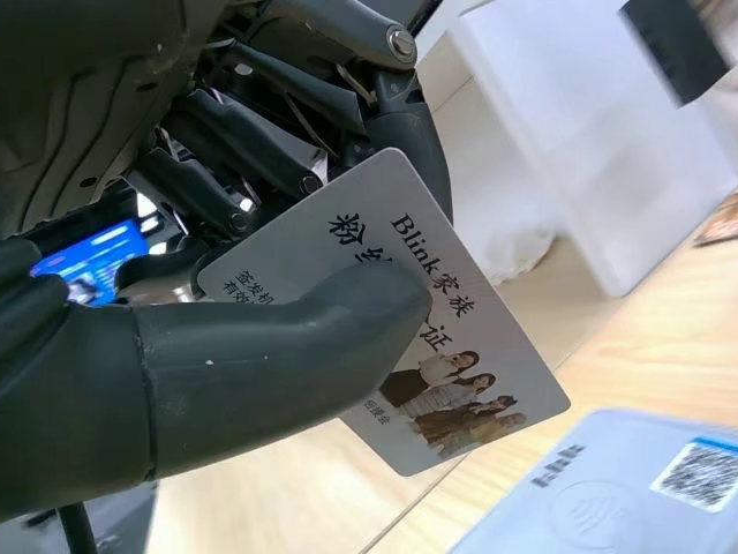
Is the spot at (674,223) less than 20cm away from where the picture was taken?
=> No
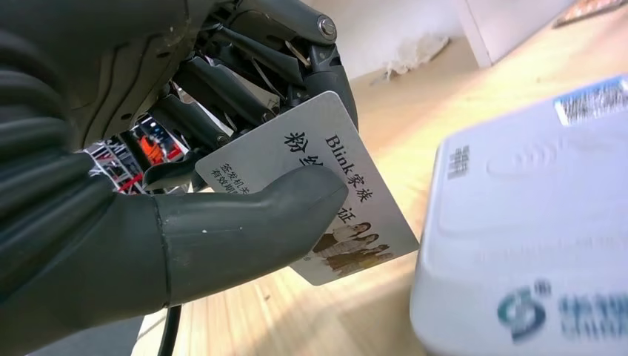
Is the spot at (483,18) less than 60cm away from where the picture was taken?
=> Yes
